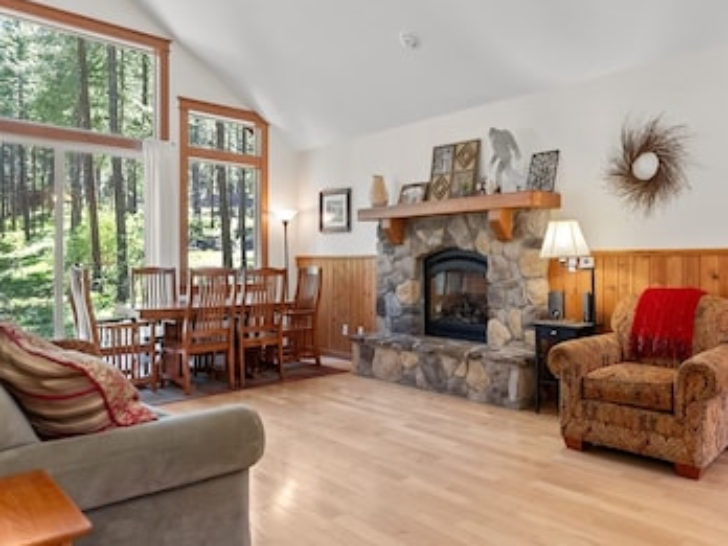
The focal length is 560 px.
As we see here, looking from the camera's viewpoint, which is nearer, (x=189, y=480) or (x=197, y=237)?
(x=189, y=480)

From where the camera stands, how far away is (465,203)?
182 inches

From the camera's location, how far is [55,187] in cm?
603

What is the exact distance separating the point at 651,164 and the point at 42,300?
5.53 metres

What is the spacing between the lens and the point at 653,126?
356 cm

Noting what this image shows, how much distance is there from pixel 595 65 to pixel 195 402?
3999mm

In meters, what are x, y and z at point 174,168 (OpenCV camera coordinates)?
(-1.90, -1.11, 6.53)

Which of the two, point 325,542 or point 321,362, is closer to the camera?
point 325,542

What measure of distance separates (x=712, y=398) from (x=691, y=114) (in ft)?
6.45

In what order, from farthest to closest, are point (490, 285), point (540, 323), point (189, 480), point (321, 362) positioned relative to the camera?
point (321, 362)
point (490, 285)
point (540, 323)
point (189, 480)

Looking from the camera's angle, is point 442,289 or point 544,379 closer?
point 544,379

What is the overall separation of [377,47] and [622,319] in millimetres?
3139

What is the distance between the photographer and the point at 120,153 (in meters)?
6.35

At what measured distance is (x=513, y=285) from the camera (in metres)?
4.47

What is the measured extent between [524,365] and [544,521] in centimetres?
188

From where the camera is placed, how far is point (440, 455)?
3.16 metres

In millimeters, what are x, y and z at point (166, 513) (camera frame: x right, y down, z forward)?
(-578, 744, 1904)

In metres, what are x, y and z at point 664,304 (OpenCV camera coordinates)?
(1.85, 0.19, 3.14)

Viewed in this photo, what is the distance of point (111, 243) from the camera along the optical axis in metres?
6.29

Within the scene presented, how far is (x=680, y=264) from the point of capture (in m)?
3.42

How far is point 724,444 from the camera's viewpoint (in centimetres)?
274

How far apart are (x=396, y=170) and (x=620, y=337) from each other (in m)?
3.20

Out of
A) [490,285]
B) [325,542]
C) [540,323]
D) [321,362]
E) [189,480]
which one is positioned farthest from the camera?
[321,362]
